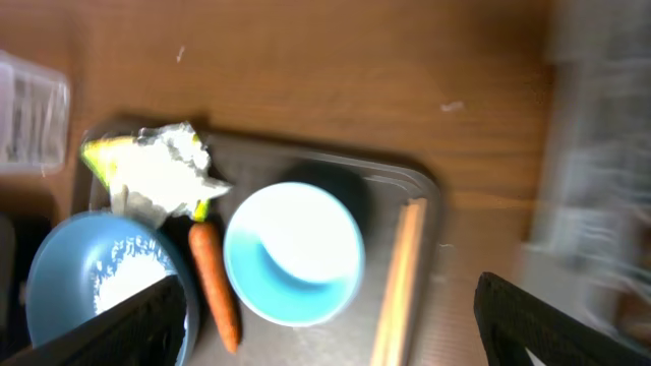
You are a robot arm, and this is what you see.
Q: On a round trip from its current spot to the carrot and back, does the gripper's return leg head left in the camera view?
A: no
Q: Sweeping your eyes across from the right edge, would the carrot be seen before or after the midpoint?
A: after
